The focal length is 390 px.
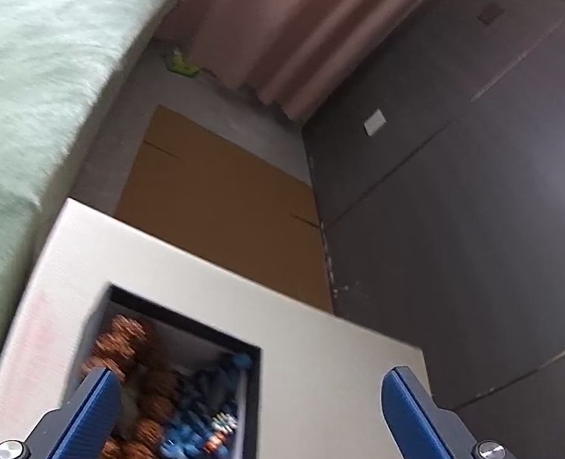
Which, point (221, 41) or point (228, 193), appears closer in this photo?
point (228, 193)

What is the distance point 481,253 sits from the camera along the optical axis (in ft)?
2.607

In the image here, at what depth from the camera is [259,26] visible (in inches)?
52.06

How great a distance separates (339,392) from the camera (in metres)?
0.328

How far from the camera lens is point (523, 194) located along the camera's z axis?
0.756 m

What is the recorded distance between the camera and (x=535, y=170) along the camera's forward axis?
0.747 m

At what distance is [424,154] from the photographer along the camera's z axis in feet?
3.527

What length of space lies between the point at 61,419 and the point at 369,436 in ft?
1.029

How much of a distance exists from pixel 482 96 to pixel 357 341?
905 mm

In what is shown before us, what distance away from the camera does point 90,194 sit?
817 millimetres

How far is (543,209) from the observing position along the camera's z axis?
2.296 feet

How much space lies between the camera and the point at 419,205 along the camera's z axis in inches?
40.08

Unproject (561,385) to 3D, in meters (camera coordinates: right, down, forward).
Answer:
(0.513, 0.261, 0.522)

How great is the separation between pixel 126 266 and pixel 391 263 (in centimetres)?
85.8

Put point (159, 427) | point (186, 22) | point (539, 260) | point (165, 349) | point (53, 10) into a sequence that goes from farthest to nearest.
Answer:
point (186, 22) > point (539, 260) > point (53, 10) > point (165, 349) > point (159, 427)

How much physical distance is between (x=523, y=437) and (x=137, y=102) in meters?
1.346

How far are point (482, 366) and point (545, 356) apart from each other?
5.55 inches

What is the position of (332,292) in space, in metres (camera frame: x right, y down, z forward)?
(0.153, 0.191, 1.165)

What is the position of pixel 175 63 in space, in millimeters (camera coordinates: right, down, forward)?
(-412, -672, 1403)

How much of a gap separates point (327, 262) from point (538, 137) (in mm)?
754

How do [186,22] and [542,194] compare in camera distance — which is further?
[186,22]

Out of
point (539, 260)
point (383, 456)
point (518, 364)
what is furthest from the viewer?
point (539, 260)

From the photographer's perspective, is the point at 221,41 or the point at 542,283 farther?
the point at 221,41
